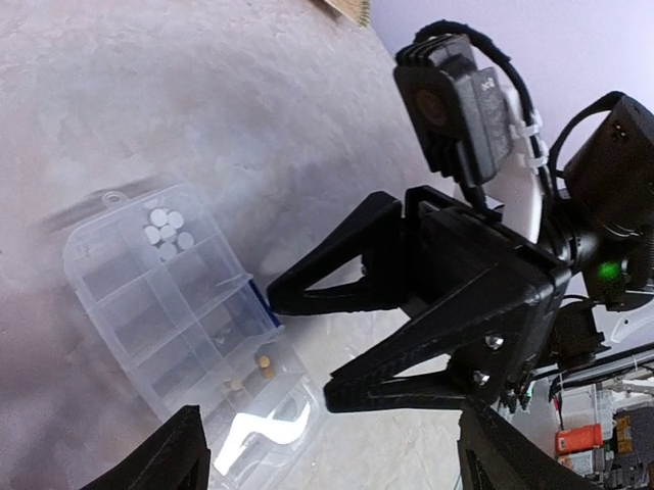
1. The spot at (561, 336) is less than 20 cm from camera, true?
no
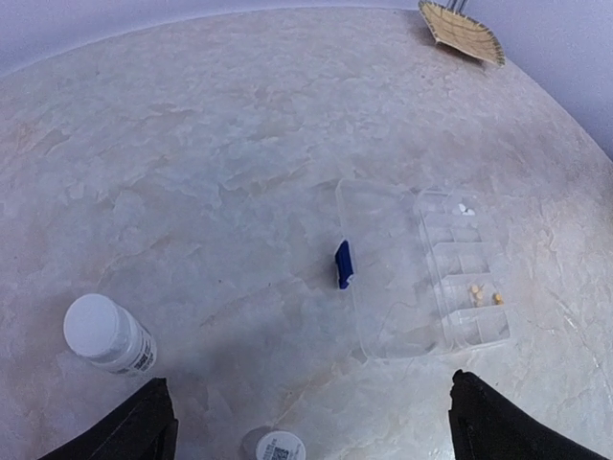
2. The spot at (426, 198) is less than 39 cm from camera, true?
yes
